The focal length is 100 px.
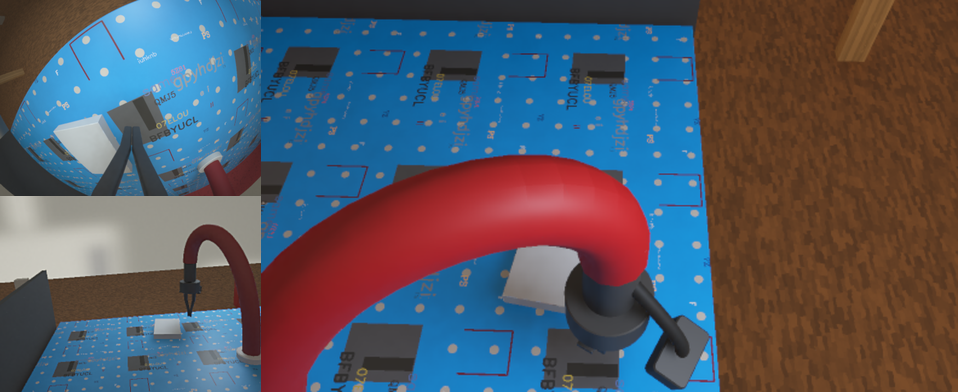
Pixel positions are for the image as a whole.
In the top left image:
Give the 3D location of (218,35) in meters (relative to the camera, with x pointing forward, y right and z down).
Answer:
(0.092, 0.133, -0.094)

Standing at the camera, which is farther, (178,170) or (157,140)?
(178,170)

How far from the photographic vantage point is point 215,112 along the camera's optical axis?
0.14 metres

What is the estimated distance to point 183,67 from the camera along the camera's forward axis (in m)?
0.12

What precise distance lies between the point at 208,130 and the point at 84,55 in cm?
25.6

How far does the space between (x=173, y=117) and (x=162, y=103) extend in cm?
3.2

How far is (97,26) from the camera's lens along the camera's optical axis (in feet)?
0.33

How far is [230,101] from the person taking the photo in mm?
133

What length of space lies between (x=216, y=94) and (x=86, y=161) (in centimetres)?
27.8

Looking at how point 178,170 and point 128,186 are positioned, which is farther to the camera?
point 128,186

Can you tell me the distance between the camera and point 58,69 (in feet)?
0.40

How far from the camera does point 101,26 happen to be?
10.0 cm

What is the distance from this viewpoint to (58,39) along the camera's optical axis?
74.5 centimetres

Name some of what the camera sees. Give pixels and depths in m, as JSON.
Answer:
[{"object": "box", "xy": [91, 143], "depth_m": 0.144}]

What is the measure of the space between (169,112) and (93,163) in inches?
7.16

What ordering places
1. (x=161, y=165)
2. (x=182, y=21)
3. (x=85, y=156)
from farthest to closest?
(x=161, y=165) > (x=85, y=156) > (x=182, y=21)

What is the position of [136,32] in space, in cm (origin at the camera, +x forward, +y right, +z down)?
(10.3, 0.8, -7.7)

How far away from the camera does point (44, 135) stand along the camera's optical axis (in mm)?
183
